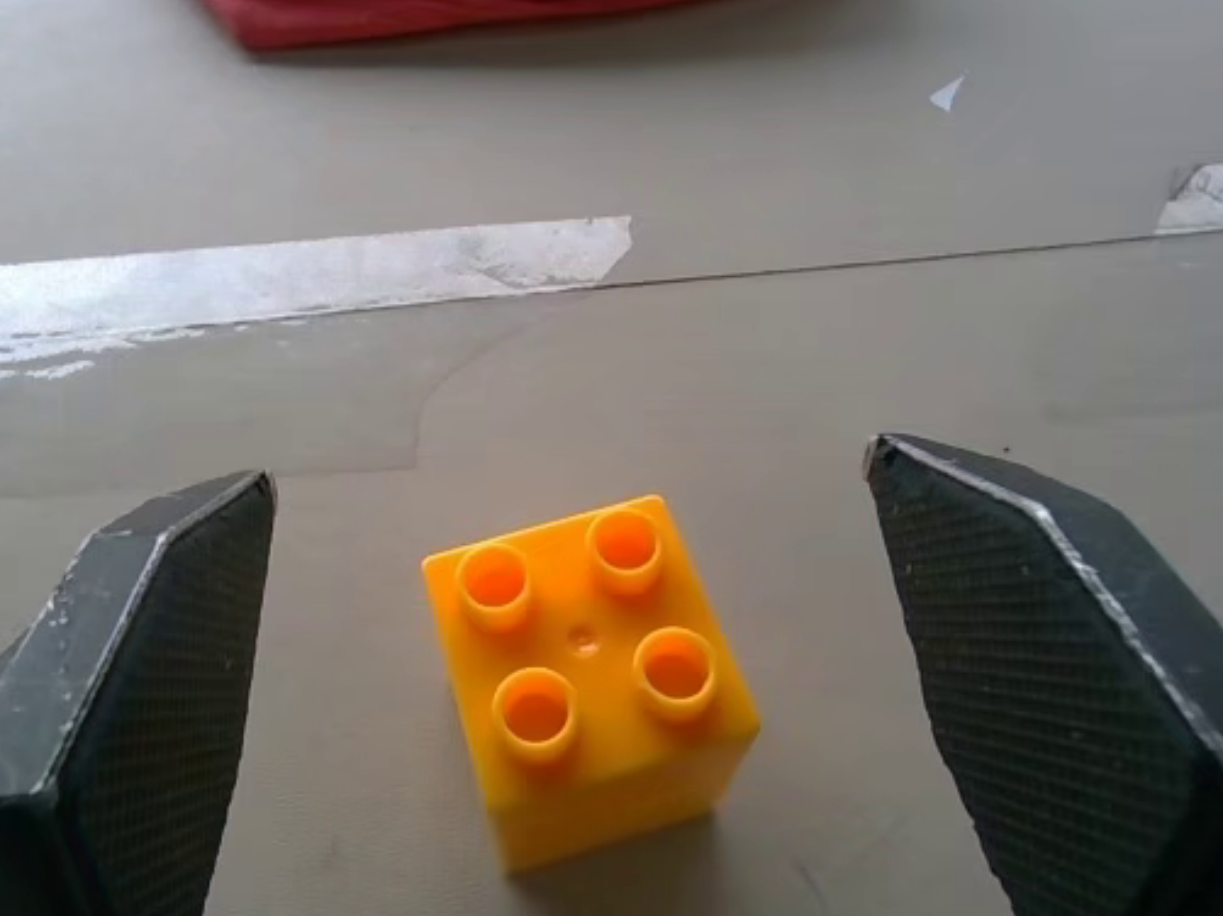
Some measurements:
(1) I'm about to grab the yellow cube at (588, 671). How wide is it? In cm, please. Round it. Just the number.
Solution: 3
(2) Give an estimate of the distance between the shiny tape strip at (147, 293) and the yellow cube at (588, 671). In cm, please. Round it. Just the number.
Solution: 13
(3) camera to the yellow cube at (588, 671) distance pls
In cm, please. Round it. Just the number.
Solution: 10
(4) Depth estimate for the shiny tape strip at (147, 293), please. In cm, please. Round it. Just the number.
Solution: 19
